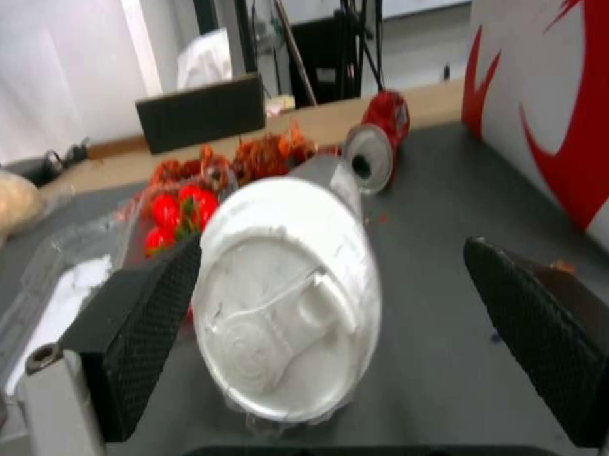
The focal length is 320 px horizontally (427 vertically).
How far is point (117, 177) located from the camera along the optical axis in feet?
1.823

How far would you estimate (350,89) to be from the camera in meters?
2.142

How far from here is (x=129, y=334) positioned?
0.251ft

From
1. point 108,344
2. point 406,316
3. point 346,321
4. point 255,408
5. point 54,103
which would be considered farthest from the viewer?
point 54,103

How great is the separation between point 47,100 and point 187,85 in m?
0.338

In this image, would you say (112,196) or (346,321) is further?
(112,196)

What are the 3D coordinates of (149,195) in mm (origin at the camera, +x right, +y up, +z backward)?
(-179, 28, -364)

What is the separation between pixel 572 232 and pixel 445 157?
0.158 m

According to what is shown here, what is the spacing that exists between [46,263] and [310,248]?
34.7 cm

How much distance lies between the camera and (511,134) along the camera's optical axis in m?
0.293

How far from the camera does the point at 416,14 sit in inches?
90.26

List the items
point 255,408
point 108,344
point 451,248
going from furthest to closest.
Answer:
1. point 451,248
2. point 255,408
3. point 108,344

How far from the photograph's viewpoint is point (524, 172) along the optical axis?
29.3 centimetres

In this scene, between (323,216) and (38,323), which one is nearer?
(323,216)

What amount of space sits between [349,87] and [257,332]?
7.098ft

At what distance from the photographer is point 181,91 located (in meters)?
0.583

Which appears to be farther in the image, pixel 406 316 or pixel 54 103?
pixel 54 103

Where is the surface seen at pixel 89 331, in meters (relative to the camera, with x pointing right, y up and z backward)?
(-0.051, -0.019, -0.074)

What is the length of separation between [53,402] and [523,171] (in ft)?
1.141

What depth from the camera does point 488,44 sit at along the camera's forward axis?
0.312 meters

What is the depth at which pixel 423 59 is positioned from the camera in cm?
244.2

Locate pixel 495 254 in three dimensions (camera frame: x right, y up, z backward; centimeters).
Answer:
(6.2, -0.7, -10.3)

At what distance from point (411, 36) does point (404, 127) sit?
2.309 metres
